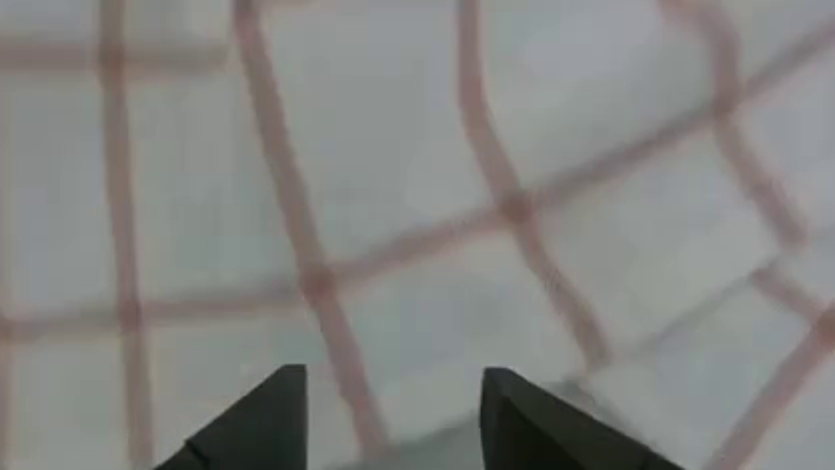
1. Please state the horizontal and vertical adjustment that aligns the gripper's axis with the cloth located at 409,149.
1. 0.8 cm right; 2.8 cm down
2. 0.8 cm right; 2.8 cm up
2.
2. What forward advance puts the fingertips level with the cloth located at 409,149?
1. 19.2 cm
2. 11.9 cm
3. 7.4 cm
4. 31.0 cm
3.
